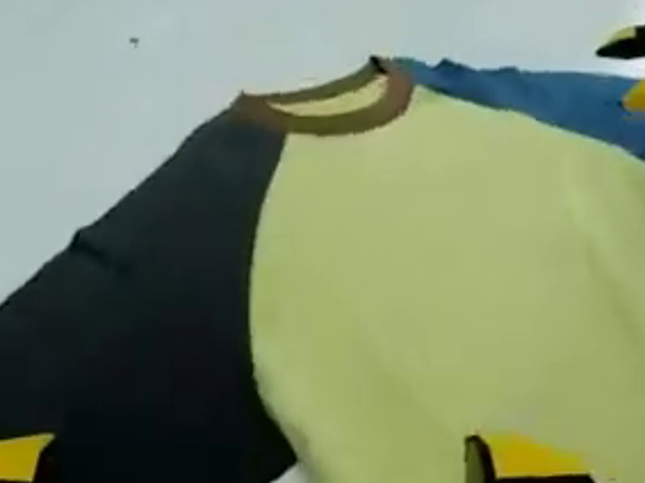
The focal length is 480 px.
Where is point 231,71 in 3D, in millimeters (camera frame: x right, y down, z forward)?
(-66, -126, 339)

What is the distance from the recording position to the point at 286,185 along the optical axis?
258mm

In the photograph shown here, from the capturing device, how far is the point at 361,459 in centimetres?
16.9

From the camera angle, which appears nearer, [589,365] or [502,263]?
[589,365]

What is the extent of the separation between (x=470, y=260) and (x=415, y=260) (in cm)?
3.1

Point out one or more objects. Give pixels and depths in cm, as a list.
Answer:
- dark grey sleeve (85, 386): 17.0 cm
- brown collar (320, 103): 31.3 cm
- blue sleeve (552, 101): 37.6 cm

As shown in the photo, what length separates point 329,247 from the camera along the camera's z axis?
0.23 m

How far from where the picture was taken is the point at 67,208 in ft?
0.76

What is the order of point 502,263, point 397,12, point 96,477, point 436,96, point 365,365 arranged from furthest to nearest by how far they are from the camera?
1. point 397,12
2. point 436,96
3. point 502,263
4. point 365,365
5. point 96,477

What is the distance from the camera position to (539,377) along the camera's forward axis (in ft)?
0.66

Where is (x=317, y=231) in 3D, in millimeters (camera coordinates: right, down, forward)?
(-2, -5, 239)

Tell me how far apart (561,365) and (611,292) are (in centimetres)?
6.8

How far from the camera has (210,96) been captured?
0.31 m

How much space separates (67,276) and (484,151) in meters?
0.26

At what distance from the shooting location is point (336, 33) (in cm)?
40.7

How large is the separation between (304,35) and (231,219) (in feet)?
0.77

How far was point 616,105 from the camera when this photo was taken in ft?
1.31

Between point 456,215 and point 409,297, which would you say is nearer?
point 409,297
